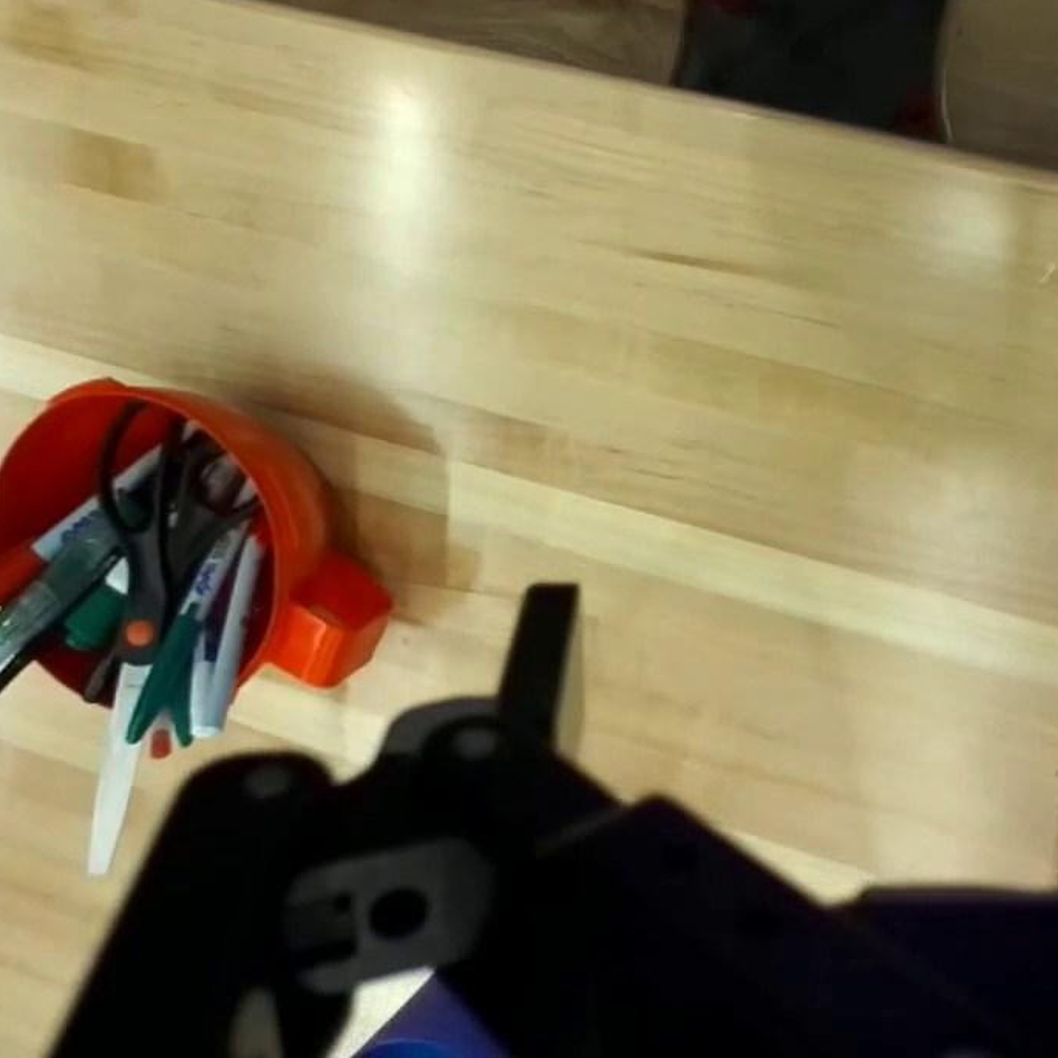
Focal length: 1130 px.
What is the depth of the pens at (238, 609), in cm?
47.2
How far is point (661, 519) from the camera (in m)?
0.497
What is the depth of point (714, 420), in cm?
48.6
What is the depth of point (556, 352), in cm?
49.5
